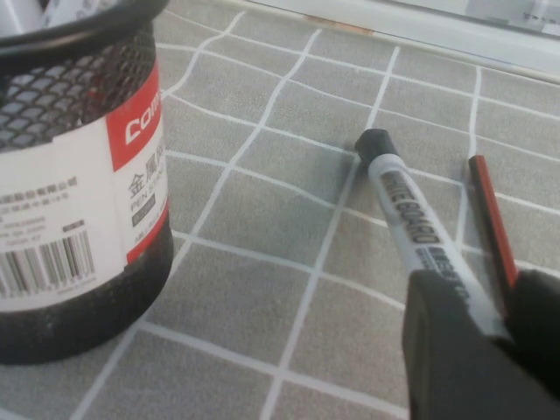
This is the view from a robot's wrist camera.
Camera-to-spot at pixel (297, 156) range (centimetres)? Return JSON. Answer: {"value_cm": 23.1}
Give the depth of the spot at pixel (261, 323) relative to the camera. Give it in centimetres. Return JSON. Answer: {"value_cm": 16.9}
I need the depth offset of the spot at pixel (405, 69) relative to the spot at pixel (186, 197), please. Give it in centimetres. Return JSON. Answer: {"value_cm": 8.9}
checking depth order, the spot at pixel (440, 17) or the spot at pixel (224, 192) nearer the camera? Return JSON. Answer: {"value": "spot at pixel (224, 192)"}
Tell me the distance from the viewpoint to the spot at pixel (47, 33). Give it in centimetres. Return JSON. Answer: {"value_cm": 9.1}
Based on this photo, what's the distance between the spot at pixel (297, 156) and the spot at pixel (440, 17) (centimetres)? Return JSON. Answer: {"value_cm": 14.3}
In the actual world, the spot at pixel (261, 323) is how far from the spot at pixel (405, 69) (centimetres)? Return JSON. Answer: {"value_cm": 18.7}
